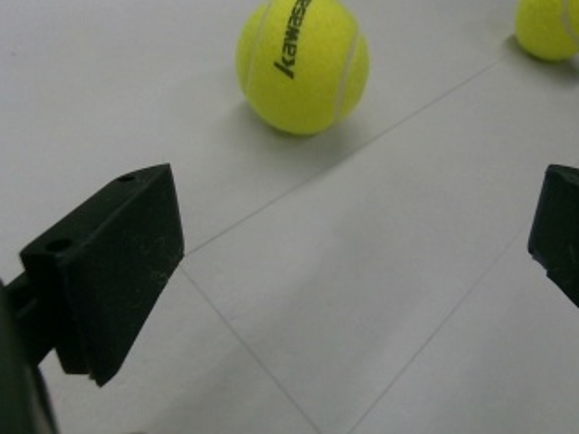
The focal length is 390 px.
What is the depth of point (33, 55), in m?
0.205
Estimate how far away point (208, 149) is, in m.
0.191
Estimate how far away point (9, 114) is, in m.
0.179
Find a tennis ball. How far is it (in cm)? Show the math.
Position in the image: (303, 51)
Edge pixels: (237, 66), (368, 66)
Size in pixels = 368 − 237 = 131 px
Physical size ≈ 6.1 cm
Distance from the camera = focal length × physical size / size in pixels = 390 × 6.1 / 131 = 18.2 cm
